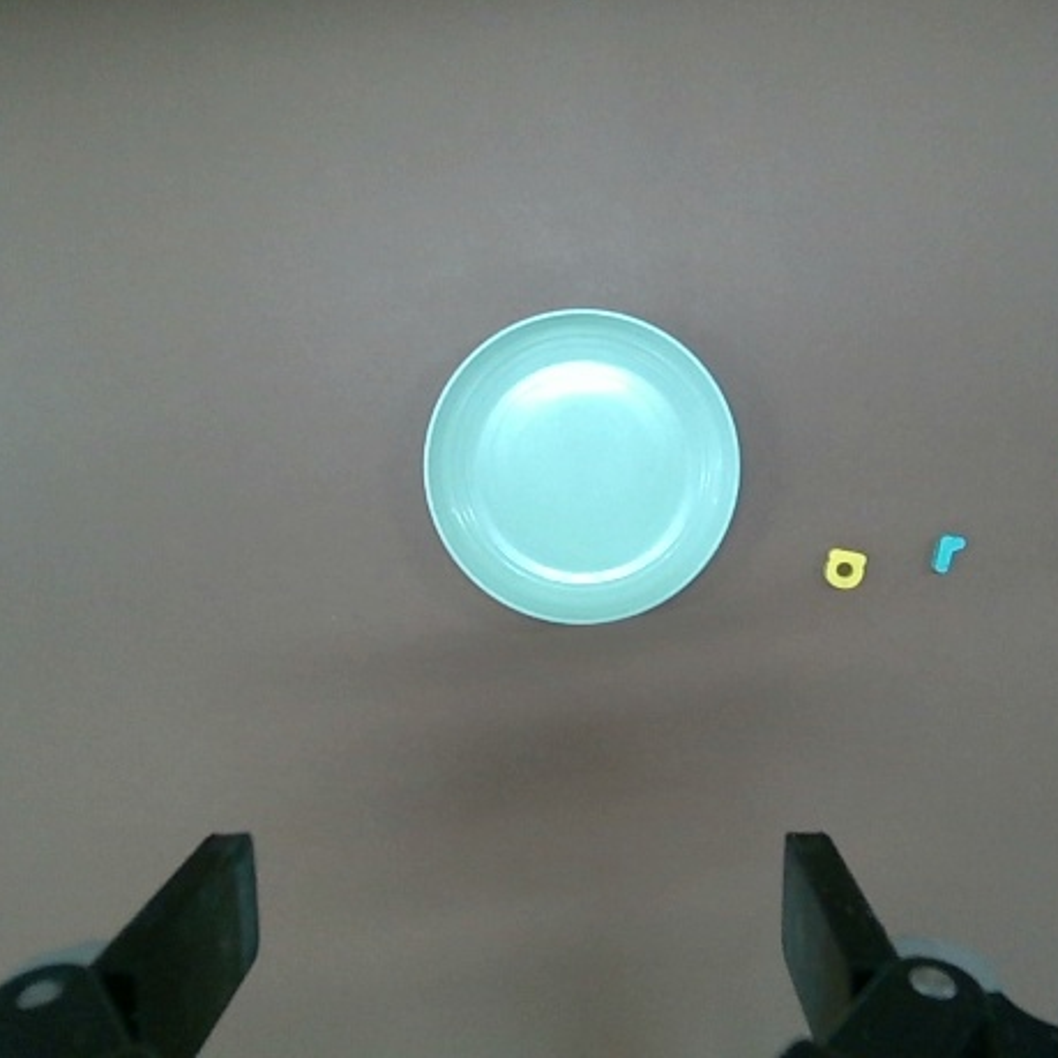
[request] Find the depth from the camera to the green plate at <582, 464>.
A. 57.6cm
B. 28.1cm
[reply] A
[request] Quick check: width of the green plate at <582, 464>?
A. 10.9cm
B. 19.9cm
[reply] B
